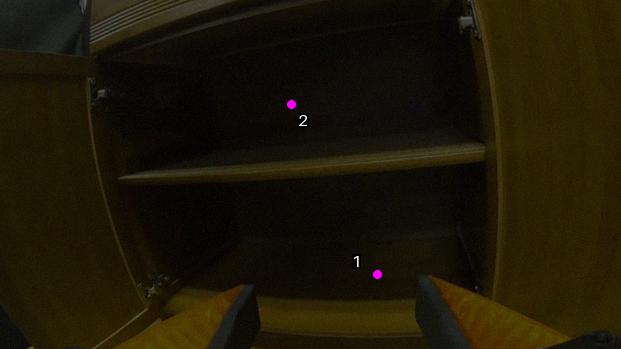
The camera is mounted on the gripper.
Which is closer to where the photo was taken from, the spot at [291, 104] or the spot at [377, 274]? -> The spot at [377, 274], I think.
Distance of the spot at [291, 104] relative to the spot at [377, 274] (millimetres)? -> Somewhere around 427 millimetres.
